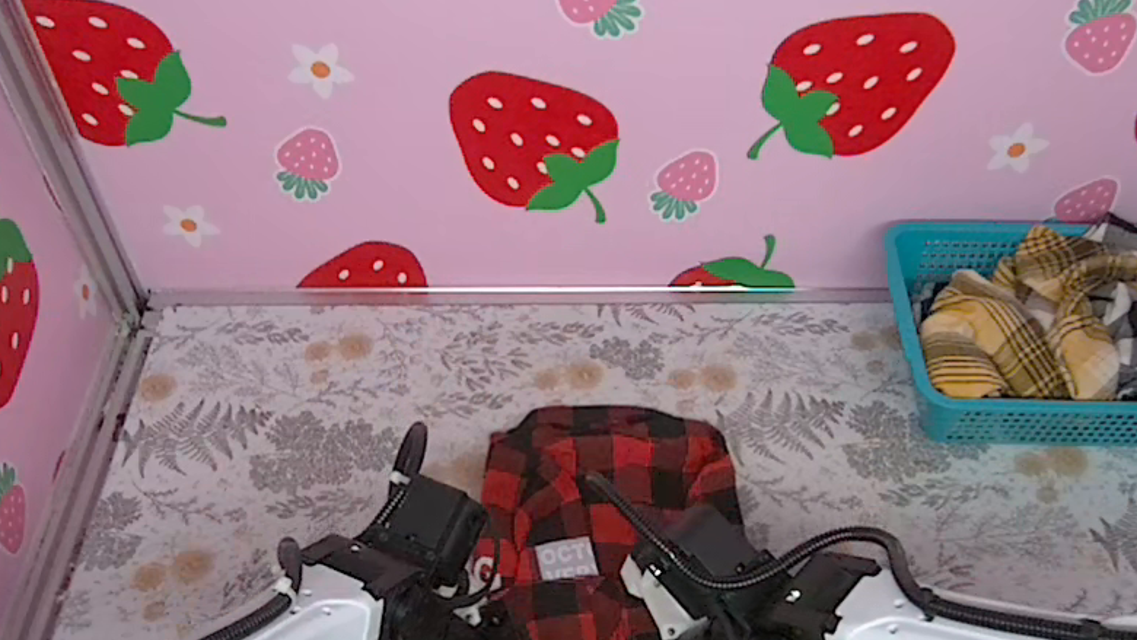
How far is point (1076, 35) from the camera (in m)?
1.03
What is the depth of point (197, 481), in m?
1.08
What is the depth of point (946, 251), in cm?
117.8
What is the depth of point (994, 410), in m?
1.04
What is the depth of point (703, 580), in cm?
69.2
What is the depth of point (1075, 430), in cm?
106.4
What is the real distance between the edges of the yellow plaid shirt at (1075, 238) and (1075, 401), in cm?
20.9
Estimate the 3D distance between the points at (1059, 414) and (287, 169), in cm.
82.9
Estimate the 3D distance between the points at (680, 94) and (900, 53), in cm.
21.7
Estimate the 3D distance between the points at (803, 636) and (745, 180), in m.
0.65
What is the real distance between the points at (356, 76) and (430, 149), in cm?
10.7
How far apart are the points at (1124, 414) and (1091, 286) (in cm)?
14.7
